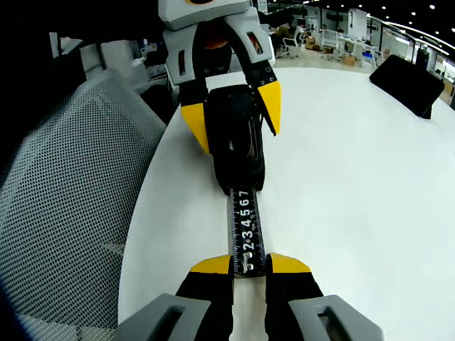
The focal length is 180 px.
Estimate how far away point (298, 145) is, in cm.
21.5
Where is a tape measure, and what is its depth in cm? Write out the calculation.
Position in the image: (245, 229)
Opposite edges: (231, 234), (260, 231)
Size in pixels = √((260 − 231)² + (234 − 231)²) = 29 px
Real size ≈ 2.2 cm
Depth = focal length × real size / size in pixels = 180 × 2.2 / 29 = 13.7 cm
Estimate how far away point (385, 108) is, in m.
0.289
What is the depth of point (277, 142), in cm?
22.1
